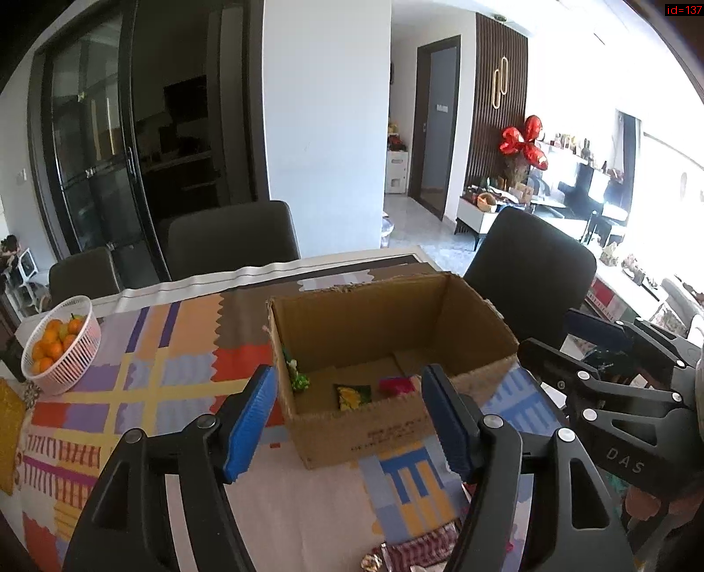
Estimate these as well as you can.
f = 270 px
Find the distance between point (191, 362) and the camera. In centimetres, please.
38.7cm
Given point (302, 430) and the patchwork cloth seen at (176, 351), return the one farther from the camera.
the patchwork cloth seen at (176, 351)
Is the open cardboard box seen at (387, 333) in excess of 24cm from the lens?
yes
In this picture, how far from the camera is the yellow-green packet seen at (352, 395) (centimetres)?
34.0cm
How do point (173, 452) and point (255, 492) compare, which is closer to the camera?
point (173, 452)
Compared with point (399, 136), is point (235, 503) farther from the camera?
no
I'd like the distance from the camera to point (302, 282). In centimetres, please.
56.5cm
